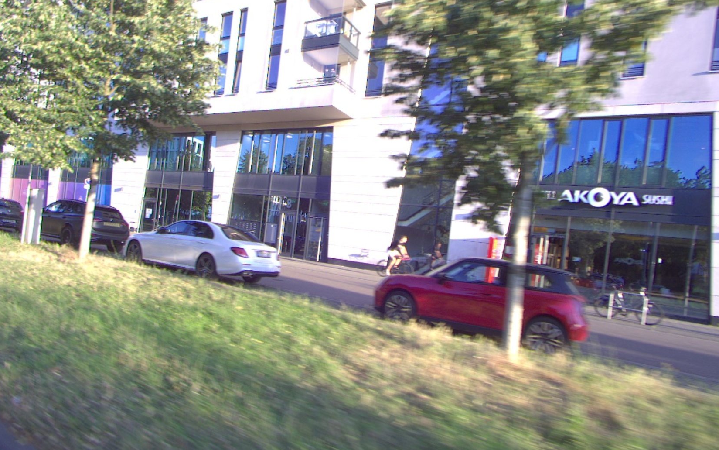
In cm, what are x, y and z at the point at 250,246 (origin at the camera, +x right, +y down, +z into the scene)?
(-267, 52, 1040)

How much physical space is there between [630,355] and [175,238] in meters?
10.6

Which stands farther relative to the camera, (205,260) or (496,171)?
(205,260)

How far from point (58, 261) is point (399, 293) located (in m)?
8.35

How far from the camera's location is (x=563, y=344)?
6.75 metres

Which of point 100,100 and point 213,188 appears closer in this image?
point 100,100

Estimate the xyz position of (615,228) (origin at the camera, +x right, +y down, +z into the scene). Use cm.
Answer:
(967, 14, 1673)

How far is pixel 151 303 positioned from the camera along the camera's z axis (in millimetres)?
6776

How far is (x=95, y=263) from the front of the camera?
32.5 feet

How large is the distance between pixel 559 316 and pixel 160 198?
28.5m

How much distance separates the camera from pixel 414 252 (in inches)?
925

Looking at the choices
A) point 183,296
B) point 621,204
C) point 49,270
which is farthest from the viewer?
point 621,204

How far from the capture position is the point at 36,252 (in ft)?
37.3

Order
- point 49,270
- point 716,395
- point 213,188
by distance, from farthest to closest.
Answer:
point 213,188, point 49,270, point 716,395

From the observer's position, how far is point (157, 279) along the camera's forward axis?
8899mm

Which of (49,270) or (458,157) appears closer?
(458,157)

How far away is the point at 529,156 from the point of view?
5.40 metres

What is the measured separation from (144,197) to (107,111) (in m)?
21.9

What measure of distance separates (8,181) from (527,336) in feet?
166

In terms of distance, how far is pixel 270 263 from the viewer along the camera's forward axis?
10.9m

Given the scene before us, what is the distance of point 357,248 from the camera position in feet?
70.3

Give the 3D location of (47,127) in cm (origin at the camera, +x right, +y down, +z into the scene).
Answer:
(-707, -212, 960)

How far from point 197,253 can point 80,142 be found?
366cm
